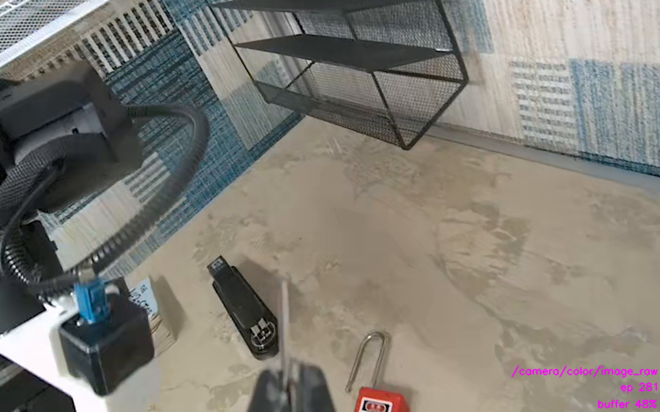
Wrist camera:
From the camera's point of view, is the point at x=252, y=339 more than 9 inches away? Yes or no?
Yes

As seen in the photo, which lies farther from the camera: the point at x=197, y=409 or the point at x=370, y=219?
point at x=370, y=219

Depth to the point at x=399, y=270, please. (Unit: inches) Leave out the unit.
21.4

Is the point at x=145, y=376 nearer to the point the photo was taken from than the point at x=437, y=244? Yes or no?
Yes

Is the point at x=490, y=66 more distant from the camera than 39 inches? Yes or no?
No

